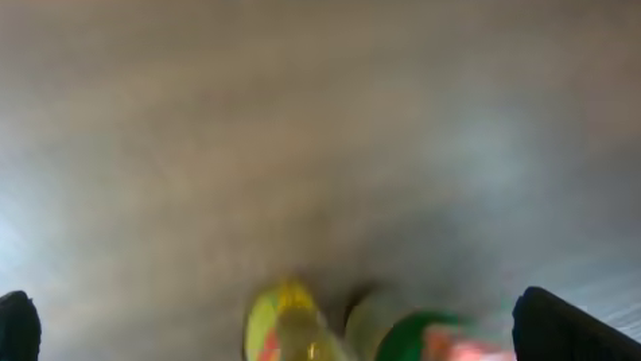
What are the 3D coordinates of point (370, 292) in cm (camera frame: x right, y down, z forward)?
(3.2, 7.2, 28.9)

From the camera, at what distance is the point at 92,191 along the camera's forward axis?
0.827ft

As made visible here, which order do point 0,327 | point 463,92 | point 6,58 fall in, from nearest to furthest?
1. point 0,327
2. point 6,58
3. point 463,92

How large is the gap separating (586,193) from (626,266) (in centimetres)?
6.1

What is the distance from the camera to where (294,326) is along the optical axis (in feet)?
0.734

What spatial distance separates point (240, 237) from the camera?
271mm

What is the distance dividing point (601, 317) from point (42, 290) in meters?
0.370

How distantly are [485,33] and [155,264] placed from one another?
0.264 metres

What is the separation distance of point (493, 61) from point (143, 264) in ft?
0.869

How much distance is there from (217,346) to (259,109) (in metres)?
0.149

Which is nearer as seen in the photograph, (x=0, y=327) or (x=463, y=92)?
(x=0, y=327)

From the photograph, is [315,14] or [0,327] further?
[315,14]

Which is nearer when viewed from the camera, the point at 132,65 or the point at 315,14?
the point at 132,65

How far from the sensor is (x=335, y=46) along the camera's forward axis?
0.281 m

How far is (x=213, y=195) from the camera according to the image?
0.267 m

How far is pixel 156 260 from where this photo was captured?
260mm

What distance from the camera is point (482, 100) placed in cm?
30.3

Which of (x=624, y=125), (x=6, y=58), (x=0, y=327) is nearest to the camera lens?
(x=0, y=327)

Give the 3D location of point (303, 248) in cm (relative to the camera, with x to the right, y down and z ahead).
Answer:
(-1.1, 4.3, 27.9)

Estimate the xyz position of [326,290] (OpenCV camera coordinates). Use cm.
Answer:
(0.3, 6.9, 28.2)

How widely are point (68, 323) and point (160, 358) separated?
8.13 inches

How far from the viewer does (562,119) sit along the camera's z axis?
31.5cm

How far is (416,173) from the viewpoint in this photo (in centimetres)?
29.4
